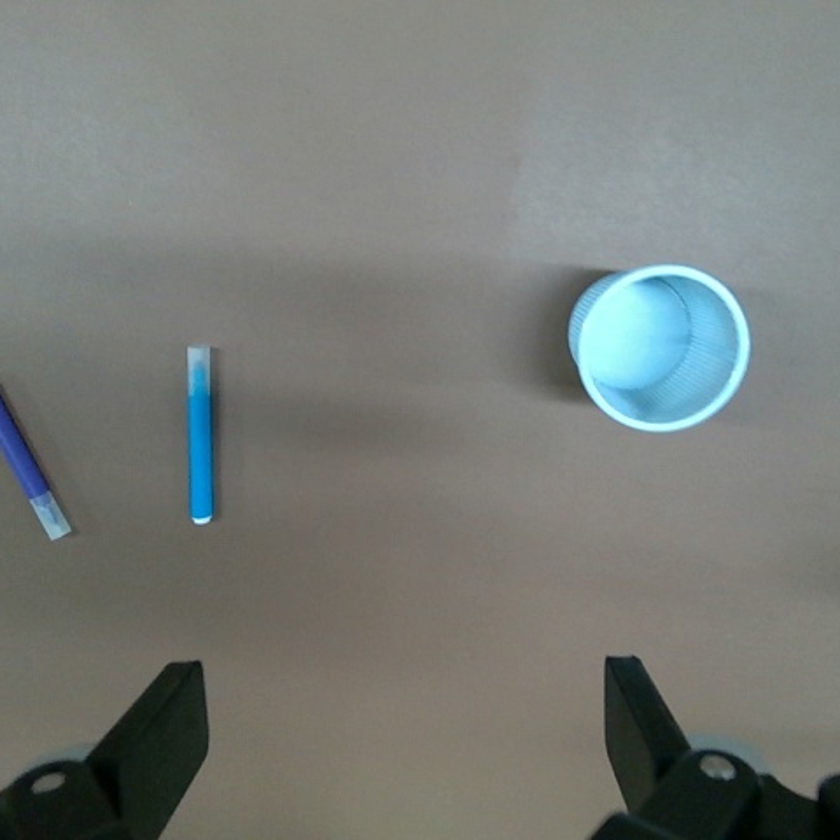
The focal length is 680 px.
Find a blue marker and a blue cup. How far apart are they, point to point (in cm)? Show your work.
Blue marker: at (198, 357), depth ≈ 47.4 cm
Blue cup: at (658, 333), depth ≈ 44.8 cm
Gap in the image plane ≈ 31.5 cm
Depth gap = 47.4 - 44.8 = 2.6 cm
Straight-line distance = sqrt(gap in the image plane^2 + depth gap^2) = sqrt(31.5^2 + 2.6^2) = 31.6 cm
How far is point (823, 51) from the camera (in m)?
0.40
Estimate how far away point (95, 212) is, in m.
0.46
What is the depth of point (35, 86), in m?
0.44
